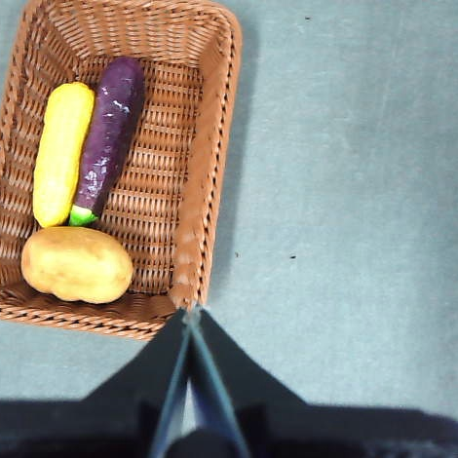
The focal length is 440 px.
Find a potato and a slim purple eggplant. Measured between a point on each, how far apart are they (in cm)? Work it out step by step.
Potato: at (76, 263), depth ≈ 34.9 cm
Slim purple eggplant: at (120, 97), depth ≈ 38.3 cm
Offset in the image plane ≈ 14.5 cm
Depth offset = 38.3 - 34.9 = 3.4 cm
Total distance = √(offset in the image plane² + depth offset²) = √(14.5² + 3.4²) = 14.9 cm
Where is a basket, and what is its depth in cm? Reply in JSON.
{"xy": [161, 211], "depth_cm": 41.6}
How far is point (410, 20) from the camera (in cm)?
45.2
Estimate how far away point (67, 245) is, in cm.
35.2
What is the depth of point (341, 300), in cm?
41.2
